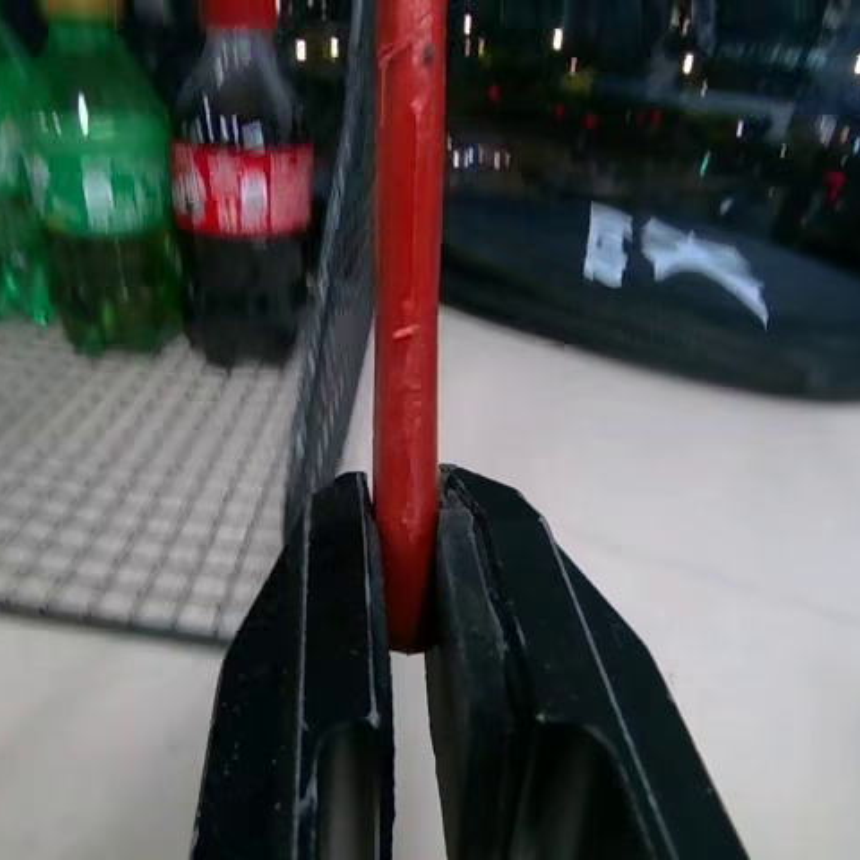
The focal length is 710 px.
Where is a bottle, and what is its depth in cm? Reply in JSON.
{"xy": [103, 133], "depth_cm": 27.7}
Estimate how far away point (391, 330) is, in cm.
8.1
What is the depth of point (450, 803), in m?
0.068
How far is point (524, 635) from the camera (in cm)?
6.2
